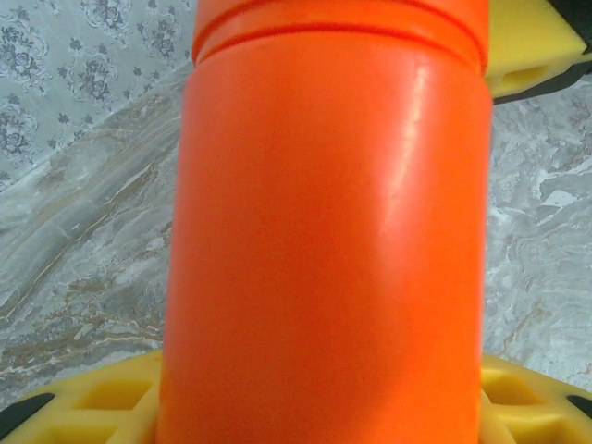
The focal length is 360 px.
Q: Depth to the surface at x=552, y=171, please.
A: Around 38.6cm.
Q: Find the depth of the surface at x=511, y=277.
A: Its depth is about 31.6cm.
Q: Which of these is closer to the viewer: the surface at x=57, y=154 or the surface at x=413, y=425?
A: That's the surface at x=413, y=425.
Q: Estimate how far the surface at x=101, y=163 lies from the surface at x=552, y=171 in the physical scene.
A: That's roughly 49.9cm.
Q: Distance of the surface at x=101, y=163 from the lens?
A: Maybe 41.1cm.
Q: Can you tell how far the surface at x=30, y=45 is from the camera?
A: Maybe 37.4cm.
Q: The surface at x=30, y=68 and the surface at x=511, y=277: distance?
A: That's roughly 52.3cm.
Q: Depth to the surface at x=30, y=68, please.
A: Depth: 38.3cm.
